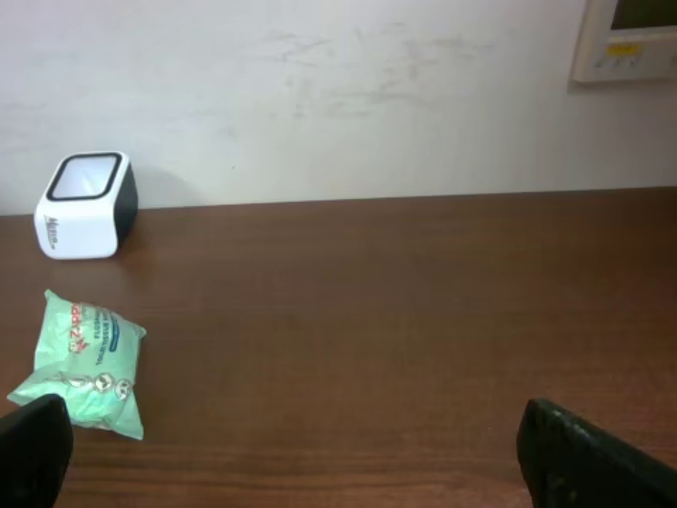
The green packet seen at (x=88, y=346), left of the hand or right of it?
Left, as far as I can tell.

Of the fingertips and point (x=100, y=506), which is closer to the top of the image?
The fingertips are nearer the top of the image than point (x=100, y=506).

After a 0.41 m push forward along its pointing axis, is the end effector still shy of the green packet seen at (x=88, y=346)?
no

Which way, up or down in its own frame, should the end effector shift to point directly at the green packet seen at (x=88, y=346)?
Go down.

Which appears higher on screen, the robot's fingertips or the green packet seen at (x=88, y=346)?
The green packet seen at (x=88, y=346) is higher in the frame.

